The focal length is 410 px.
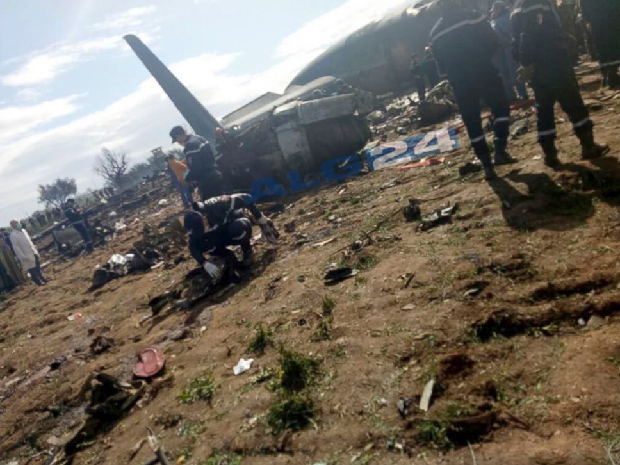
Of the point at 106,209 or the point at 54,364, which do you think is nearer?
the point at 54,364

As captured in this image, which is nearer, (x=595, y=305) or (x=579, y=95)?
(x=595, y=305)

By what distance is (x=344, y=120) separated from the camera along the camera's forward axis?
379 inches

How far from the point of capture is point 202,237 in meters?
5.77

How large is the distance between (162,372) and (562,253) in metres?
3.45

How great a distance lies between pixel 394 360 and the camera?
2.59 metres

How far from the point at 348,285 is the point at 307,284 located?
0.60 m

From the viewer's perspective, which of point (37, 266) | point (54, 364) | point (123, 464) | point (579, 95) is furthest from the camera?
point (37, 266)

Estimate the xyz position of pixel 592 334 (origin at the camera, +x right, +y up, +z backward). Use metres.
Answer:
(1.50, -0.54, -2.20)

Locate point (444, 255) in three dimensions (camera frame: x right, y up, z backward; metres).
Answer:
(1.18, -0.20, -3.62)

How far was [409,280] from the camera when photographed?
135 inches

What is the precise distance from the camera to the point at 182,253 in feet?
27.9

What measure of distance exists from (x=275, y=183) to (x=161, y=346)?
6.11m

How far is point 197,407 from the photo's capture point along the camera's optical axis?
2982 millimetres

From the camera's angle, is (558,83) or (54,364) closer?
(558,83)

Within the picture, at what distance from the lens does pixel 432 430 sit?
79.3 inches

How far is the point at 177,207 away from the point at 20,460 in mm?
13664

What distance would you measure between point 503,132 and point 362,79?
13966 millimetres

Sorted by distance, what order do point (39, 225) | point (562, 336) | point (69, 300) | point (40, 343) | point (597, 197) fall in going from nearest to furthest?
point (562, 336) → point (597, 197) → point (40, 343) → point (69, 300) → point (39, 225)

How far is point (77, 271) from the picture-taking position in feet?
39.6

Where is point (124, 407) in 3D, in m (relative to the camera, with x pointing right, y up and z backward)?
(-1.53, -1.44, -3.41)

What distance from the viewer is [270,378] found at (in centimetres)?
293

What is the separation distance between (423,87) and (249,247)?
9.38m
